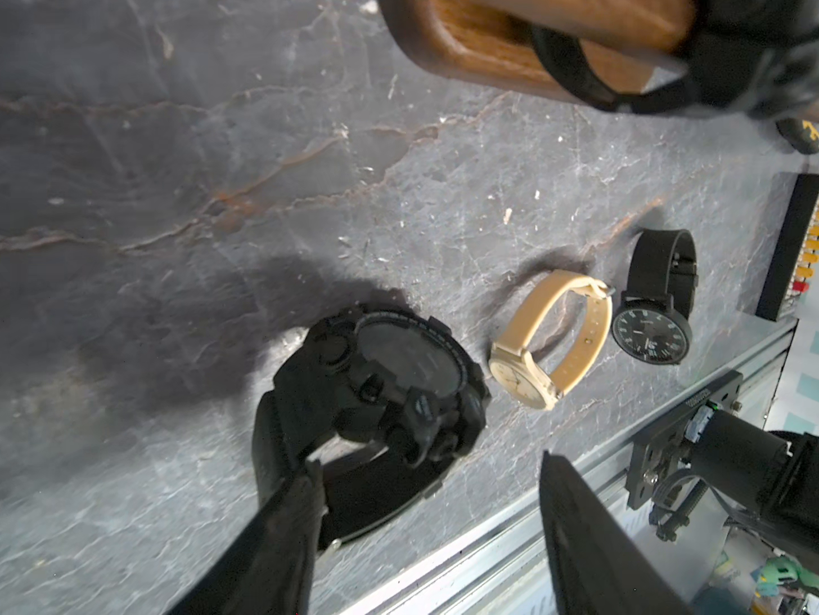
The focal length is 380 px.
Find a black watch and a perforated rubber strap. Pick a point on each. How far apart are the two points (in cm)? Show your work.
Black watch: pixel (651, 325), depth ≈ 21.0 cm
Perforated rubber strap: pixel (662, 273), depth ≈ 20.4 cm
Difference across the image ≈ 2.7 cm
Depth difference = 21.0 - 20.4 = 0.6 cm
Distance = sqrt(difference across the image^2 + depth difference^2) = sqrt(2.7^2 + 0.6^2) = 2.8 cm
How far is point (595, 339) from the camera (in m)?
0.199
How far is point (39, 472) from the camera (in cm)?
9.4
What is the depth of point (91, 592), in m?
0.107
